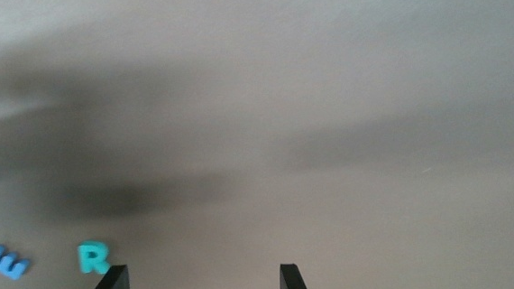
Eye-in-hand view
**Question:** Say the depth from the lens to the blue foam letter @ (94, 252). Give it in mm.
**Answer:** 351 millimeters

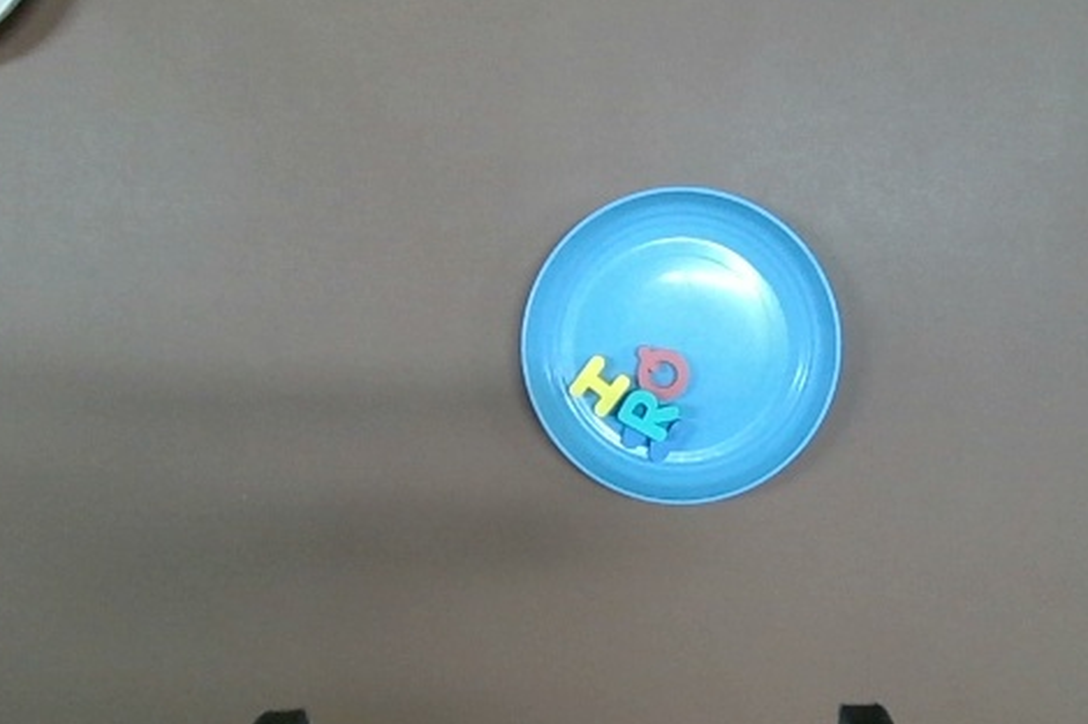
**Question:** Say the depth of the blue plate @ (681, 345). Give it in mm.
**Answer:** 573 millimeters

